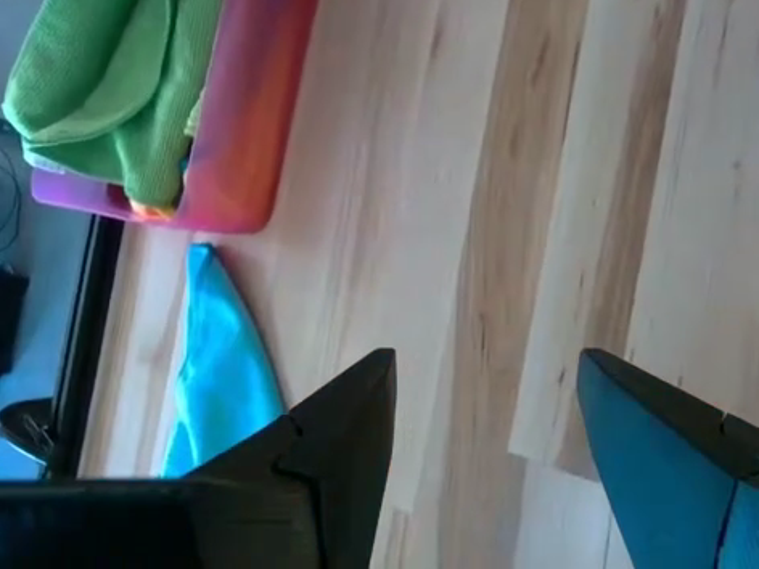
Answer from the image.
what's the forward distance to the green towel at (106, 81) from the fingertips along the gripper's pointing direction
23.5 cm
How far left/right must the TCP travel to sit in line with the green towel at (106, 81)?
left by 21.5 cm
The green towel at (106, 81) relative to the end effector axis, up/down, as seen from the wrist camera?
up by 6.5 cm
